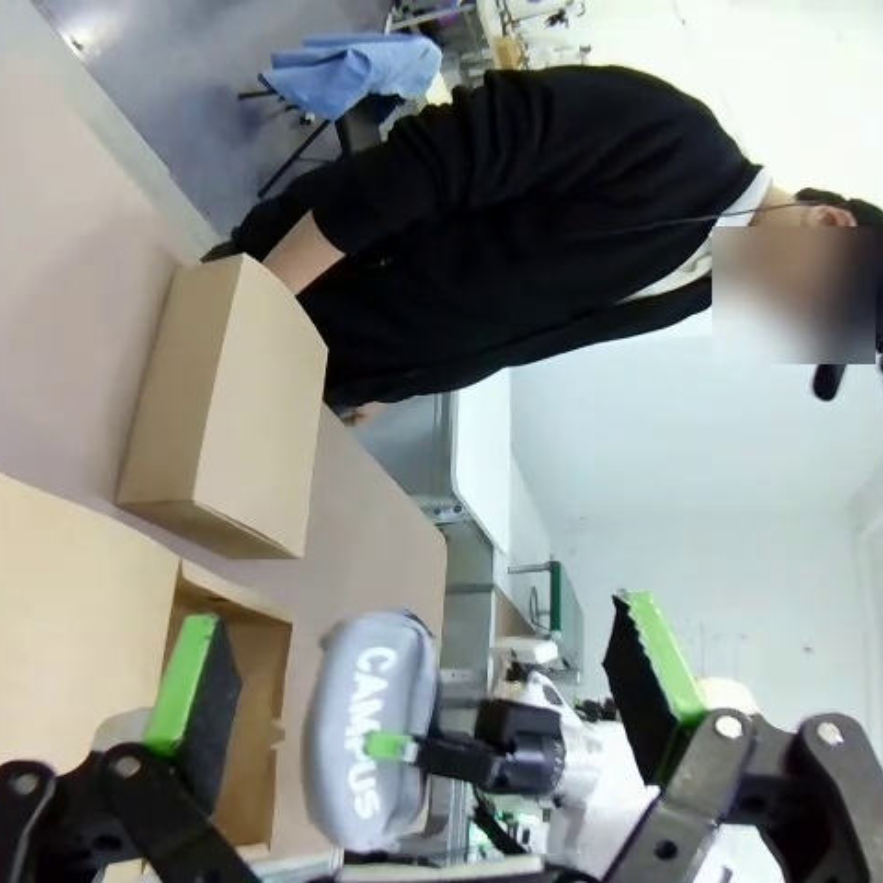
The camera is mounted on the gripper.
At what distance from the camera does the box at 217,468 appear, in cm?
Approximately 53.2 centimeters

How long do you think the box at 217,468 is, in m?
Approximately 0.270 meters

